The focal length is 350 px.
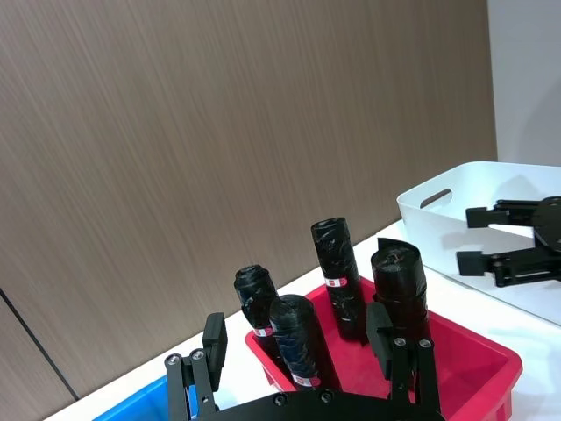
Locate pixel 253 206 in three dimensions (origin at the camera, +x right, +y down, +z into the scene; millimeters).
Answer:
(-48, 2, 595)

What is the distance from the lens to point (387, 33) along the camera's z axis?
0.651 metres

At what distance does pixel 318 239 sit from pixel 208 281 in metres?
0.247

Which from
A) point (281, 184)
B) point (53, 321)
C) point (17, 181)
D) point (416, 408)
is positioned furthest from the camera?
point (281, 184)

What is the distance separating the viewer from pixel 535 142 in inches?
30.44

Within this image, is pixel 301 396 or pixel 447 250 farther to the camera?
pixel 447 250

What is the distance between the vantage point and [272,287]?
39.8 cm

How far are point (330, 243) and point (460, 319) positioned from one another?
0.673 ft

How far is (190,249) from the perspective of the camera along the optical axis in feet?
1.837

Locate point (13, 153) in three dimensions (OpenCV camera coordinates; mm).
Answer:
(-342, -66, 436)

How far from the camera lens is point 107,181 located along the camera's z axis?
48.9cm

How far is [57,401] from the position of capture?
1.671 feet

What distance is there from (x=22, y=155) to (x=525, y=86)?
939 millimetres

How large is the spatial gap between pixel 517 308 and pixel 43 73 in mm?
674

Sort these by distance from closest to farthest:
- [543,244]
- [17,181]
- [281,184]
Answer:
[543,244] < [17,181] < [281,184]

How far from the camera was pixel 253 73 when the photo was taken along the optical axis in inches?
21.75

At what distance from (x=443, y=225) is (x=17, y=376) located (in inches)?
24.98

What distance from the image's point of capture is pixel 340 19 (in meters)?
0.602

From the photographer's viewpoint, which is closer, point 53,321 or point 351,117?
point 53,321

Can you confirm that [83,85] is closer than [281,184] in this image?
Yes

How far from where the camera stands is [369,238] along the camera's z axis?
723mm

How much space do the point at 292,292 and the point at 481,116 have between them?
0.612 m

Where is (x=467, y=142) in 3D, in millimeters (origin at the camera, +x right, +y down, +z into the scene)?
(436, -148, 805)
